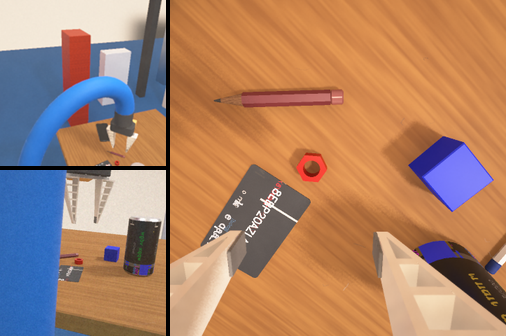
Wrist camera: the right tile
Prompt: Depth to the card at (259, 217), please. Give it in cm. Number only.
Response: 20.6

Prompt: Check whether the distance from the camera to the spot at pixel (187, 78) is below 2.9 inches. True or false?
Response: False.

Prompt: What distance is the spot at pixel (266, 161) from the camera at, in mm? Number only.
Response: 195

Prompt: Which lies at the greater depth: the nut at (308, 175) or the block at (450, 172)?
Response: nut

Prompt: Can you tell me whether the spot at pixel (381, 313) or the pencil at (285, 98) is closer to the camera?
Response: pencil at (285, 98)

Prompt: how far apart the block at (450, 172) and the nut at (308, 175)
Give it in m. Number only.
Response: 0.097

